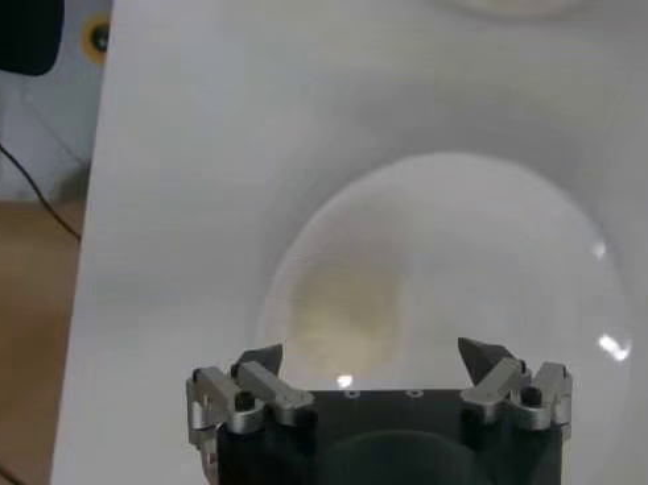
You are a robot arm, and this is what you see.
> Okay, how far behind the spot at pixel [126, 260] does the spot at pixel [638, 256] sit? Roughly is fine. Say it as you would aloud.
Six centimetres
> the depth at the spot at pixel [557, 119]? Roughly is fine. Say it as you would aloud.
Thirty-six centimetres
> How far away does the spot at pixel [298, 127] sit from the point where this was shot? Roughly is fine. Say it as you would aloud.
Thirty-three centimetres
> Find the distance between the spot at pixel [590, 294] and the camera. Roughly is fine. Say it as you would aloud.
Thirty-five centimetres
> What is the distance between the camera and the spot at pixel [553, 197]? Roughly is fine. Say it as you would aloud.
Thirty-four centimetres
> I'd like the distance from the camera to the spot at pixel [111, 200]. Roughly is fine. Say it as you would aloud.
Thirty-one centimetres
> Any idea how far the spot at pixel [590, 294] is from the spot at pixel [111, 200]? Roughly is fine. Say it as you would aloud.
Thirty-eight centimetres
